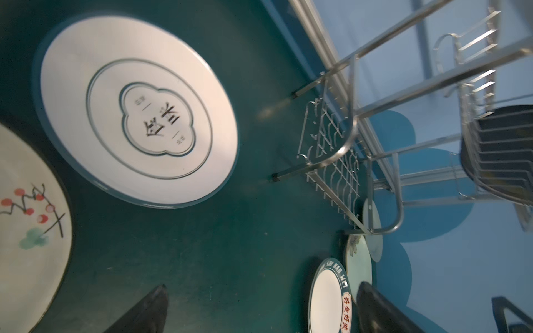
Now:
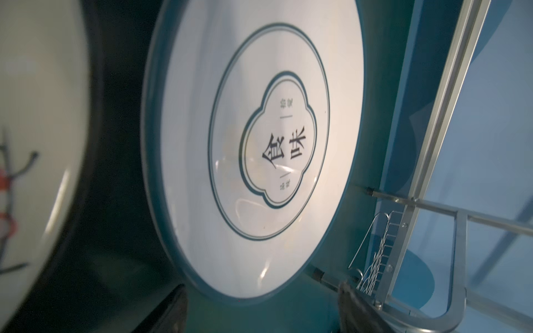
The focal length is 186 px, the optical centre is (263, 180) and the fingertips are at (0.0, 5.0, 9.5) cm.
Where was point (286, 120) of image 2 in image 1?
[148, 108]
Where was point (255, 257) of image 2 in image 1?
[188, 184]
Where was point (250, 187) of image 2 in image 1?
[153, 154]
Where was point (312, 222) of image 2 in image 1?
[223, 148]
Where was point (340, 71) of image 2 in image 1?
[167, 53]
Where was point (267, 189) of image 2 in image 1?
[167, 149]
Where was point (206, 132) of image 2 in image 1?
[101, 144]
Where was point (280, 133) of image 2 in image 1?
[150, 117]
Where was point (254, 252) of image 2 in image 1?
[188, 183]
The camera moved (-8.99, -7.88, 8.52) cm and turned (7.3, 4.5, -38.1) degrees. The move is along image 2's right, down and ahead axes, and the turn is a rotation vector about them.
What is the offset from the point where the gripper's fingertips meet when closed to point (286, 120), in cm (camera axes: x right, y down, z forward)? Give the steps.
In image 1: (148, 108)
Lens distortion: small
Corrected for the turn = (148, 108) rotated by (-7.3, -4.5, 38.1) degrees = (197, 73)
Parallax in x = 197 - 286 = -89 px
Pixels from centre = 197 - 263 = -66 px
Depth = (focal length * move right - pixels from centre * move ahead) / parallax = (186 * (-8.99) - (-66) * 8.52) / (-89) = (-1672.14 - (-562.32)) / (-89) = -1109.82 / (-89) = 12.5 cm
Right of the camera: about 1.6 cm
Down from the camera: about -3.8 cm
Offset = (right, down, depth) - fingertips = (1.6, -3.8, 12.5) - (0.0, 5.0, 9.5) = (1.6, -8.8, 3.0) cm
Would closing now pinch that exact spot? no
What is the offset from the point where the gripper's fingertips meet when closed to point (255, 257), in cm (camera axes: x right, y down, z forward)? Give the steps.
In image 1: (188, 184)
Lens distortion: small
Corrected for the turn = (188, 184) rotated by (-7.3, -4.5, 38.1) degrees = (178, 153)
Parallax in y = 153 - 257 = -104 px
Pixels from centre = 153 - 180 = -27 px
Depth = (focal length * move down - pixels from centre * move ahead) / parallax = (186 * (-7.88) - (-27) * 8.52) / (-104) = (-1465.68 - (-230.04)) / (-104) = -1235.64 / (-104) = 11.9 cm
Right of the camera: about -0.5 cm
Down from the camera: about 4.5 cm
Offset = (right, down, depth) - fingertips = (-0.5, 4.5, 11.9) - (0.0, 5.0, 9.5) = (-0.5, -0.5, 2.4) cm
Would closing now pinch that exact spot? no
